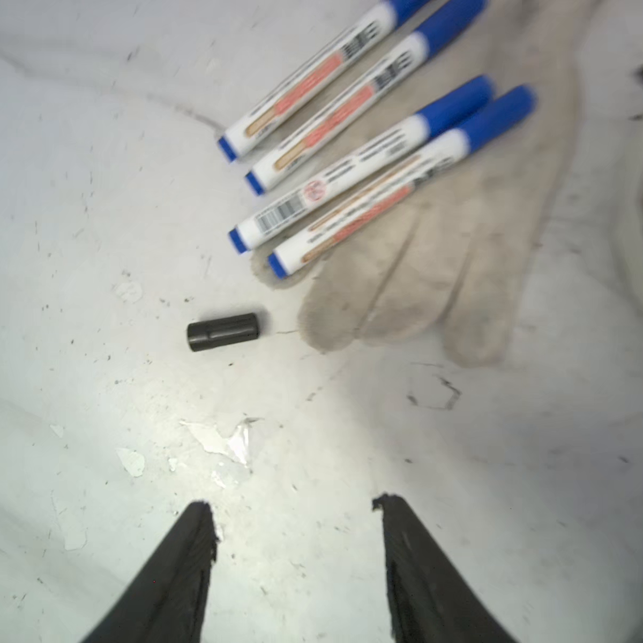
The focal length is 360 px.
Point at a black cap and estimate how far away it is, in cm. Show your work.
Position in the image: (223, 331)
Opposite edges: (186, 339), (259, 323)
Span in the image = sqrt((259 - 186)^2 + (339 - 323)^2) = 75 px
Actual span ≈ 3.7 cm
Depth = focal length * actual span / span in the image = 360 * 3.7 / 75 = 17.8 cm
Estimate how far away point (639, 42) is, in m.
0.17
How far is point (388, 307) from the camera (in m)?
0.17
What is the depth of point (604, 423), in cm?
15.8
